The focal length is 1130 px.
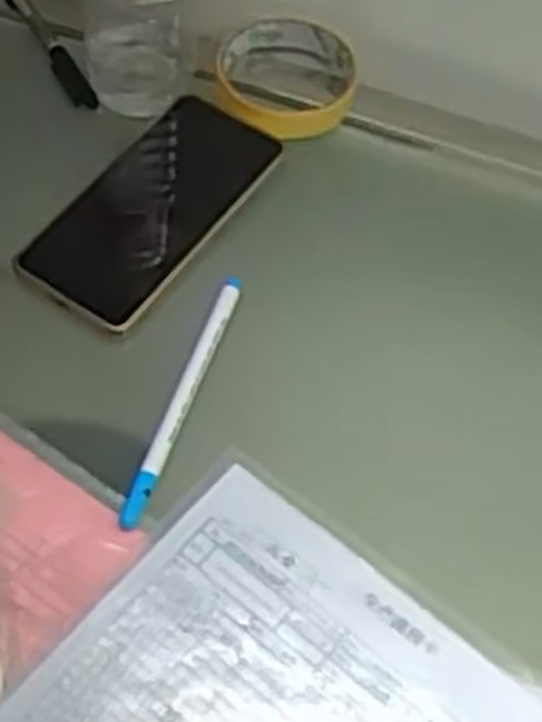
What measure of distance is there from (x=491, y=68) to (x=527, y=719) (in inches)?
14.66

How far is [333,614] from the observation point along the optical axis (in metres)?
0.504

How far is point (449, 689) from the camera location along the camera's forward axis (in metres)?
0.494

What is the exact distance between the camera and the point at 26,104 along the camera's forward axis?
2.143 ft

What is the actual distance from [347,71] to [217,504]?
307mm

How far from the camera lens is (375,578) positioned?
1.680ft

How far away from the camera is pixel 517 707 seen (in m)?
0.493

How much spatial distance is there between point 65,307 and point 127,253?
0.585 ft

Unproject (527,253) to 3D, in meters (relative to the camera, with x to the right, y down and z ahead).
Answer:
(0.153, -0.065, 0.691)

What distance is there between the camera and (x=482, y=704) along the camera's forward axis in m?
0.491

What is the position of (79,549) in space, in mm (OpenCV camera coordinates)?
(-88, 86, 517)

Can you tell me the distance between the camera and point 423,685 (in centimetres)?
49.4

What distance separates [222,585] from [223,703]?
0.051m

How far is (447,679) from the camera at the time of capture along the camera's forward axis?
19.53 inches

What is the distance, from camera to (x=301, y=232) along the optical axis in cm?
68.4

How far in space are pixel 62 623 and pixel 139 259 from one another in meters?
0.321

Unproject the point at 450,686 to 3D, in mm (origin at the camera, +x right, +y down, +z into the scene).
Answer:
(76, 139, 495)
